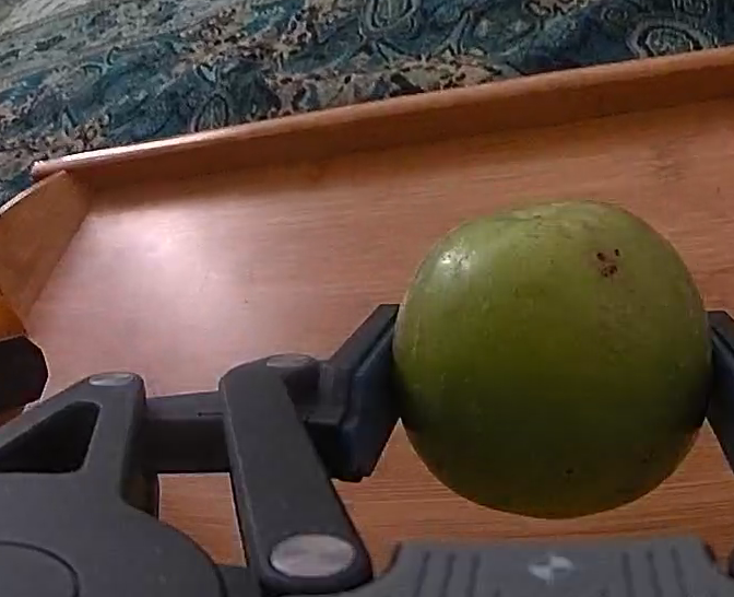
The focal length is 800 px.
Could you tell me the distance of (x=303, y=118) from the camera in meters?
0.336

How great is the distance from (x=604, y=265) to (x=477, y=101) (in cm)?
20.9

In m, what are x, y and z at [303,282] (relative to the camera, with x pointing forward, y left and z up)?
(0.293, 0.023, 0.005)

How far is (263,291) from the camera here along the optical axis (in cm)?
29.8

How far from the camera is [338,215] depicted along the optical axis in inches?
12.28

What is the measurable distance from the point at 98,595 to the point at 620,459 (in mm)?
73

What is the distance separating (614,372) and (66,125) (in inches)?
17.86

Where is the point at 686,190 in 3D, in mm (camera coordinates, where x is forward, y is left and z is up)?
(252, -104, 34)

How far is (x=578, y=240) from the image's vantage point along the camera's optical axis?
108 mm

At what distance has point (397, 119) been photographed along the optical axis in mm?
318

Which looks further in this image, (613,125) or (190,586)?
(613,125)

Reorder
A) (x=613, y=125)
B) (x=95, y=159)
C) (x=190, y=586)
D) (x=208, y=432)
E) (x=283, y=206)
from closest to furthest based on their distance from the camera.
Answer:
(x=190, y=586), (x=208, y=432), (x=613, y=125), (x=283, y=206), (x=95, y=159)

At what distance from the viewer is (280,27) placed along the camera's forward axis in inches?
18.40

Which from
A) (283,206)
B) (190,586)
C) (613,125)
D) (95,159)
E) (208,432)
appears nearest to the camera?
(190,586)

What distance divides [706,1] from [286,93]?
0.205 m

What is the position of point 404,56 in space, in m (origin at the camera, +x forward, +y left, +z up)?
(0.393, -0.017, 0.119)

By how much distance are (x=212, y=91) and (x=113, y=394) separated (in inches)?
14.18

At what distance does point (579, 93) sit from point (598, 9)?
0.083m

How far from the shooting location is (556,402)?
0.105m

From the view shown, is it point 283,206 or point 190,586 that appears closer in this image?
point 190,586

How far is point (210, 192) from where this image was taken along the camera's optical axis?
1.165 feet

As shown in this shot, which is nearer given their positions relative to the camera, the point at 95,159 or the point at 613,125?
the point at 613,125

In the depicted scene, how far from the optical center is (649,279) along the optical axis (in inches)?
4.19
